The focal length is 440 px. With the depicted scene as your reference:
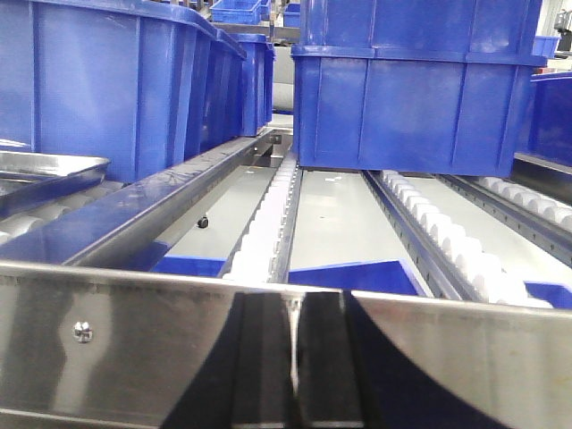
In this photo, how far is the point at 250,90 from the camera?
847 millimetres

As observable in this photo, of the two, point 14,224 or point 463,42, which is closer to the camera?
point 14,224

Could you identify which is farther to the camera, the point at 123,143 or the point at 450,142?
the point at 450,142

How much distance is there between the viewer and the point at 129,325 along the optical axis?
16.1 centimetres

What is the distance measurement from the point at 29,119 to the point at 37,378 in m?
0.356

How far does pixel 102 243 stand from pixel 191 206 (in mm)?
190

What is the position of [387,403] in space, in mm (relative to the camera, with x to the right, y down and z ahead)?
(15, 31, 67)

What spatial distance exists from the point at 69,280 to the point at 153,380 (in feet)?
0.163

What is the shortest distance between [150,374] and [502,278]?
215 millimetres

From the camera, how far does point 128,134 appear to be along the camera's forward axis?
1.504 feet

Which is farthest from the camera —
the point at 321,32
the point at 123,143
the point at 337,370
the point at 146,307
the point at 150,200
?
the point at 321,32

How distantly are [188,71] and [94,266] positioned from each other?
249mm

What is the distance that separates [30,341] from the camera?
16.5 centimetres

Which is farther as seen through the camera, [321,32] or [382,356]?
[321,32]

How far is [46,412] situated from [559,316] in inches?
7.97

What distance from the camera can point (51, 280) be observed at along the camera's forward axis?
164 millimetres

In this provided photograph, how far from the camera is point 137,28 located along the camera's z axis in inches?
15.43

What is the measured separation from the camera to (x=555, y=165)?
692 mm

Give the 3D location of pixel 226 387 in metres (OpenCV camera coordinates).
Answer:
(-0.010, 0.033, 0.077)

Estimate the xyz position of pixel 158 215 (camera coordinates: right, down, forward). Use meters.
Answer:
(-0.093, 0.012, 0.325)

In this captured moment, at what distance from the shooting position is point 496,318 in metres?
0.164

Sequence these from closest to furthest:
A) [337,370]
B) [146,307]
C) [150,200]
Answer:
[337,370]
[146,307]
[150,200]

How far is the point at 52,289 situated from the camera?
0.163 meters
